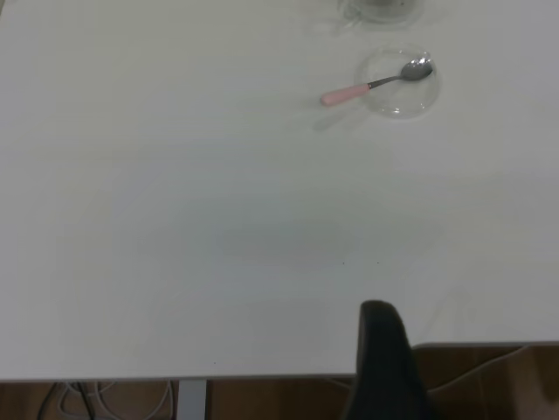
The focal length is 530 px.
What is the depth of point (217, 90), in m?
0.568
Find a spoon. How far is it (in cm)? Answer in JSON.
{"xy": [417, 69], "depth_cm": 57.6}
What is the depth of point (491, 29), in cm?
60.2
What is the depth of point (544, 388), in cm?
110.5
